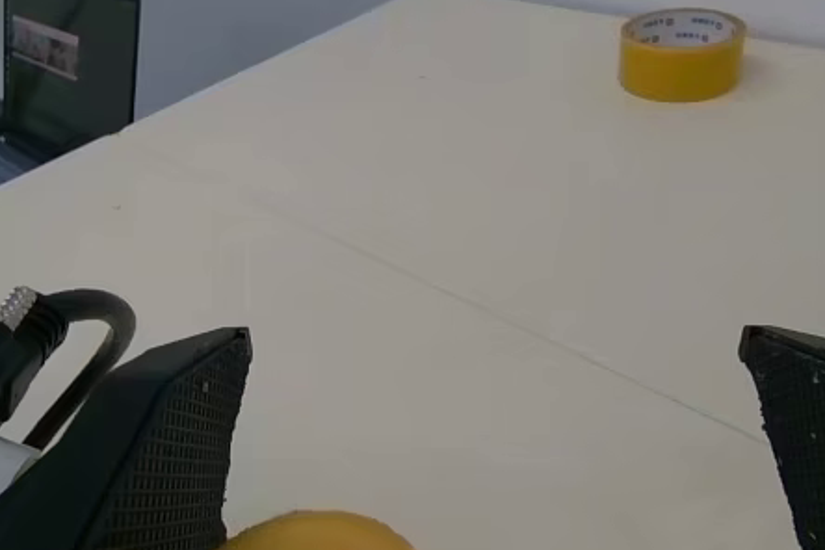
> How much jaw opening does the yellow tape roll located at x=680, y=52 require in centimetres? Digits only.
8.0
